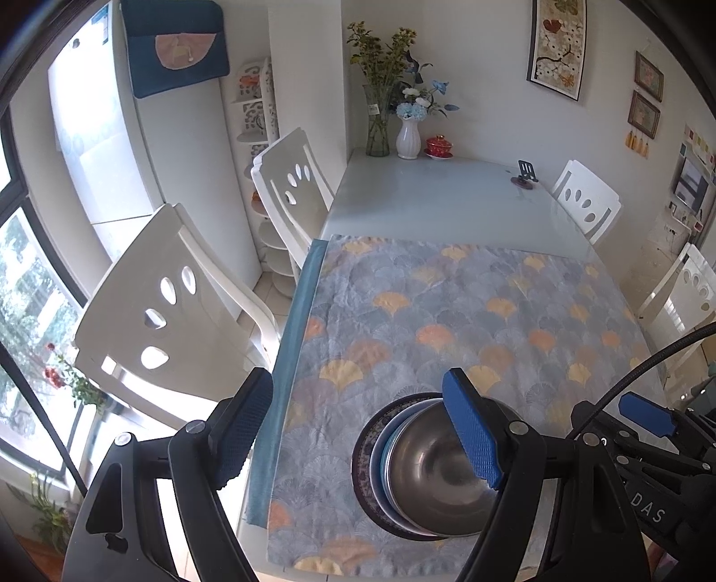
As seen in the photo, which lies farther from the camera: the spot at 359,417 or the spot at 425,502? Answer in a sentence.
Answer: The farther one is the spot at 359,417.
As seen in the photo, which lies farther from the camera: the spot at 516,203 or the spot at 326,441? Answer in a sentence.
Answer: The farther one is the spot at 516,203.
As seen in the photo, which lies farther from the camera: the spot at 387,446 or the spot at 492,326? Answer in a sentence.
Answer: The farther one is the spot at 492,326.
